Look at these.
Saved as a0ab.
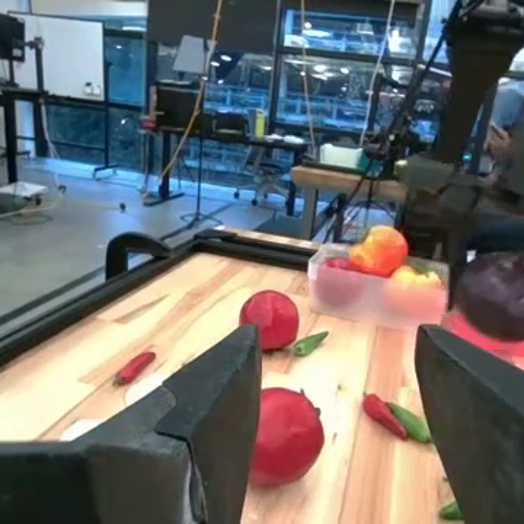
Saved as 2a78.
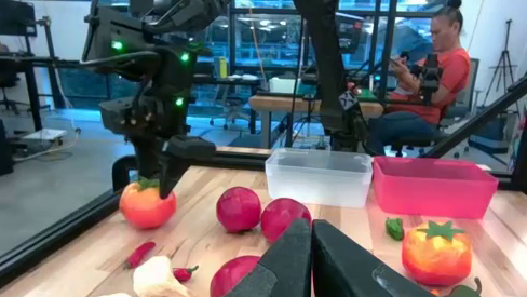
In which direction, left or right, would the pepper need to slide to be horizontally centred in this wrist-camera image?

right

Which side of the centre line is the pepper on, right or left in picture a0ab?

right

